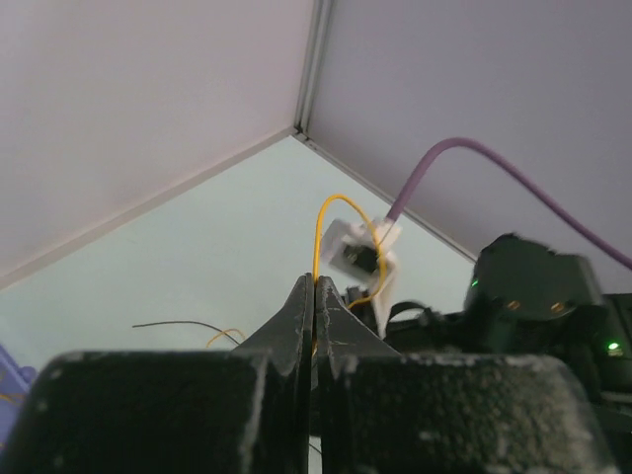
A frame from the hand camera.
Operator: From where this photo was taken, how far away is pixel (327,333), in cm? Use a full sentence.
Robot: Looking through the camera, pixel (327,333) is about 9.1 cm away.
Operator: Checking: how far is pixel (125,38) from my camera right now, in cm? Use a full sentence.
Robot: Pixel (125,38) lies at roughly 49.7 cm from the camera.
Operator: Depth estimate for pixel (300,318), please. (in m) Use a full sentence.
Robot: The depth of pixel (300,318) is 0.100 m.
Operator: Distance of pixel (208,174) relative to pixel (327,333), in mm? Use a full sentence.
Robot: A string stretched from pixel (327,333) to pixel (208,174) would measure 732 mm.
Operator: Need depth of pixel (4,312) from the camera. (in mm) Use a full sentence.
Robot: Pixel (4,312) sits 524 mm from the camera.
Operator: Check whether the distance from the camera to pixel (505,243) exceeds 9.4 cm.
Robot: Yep
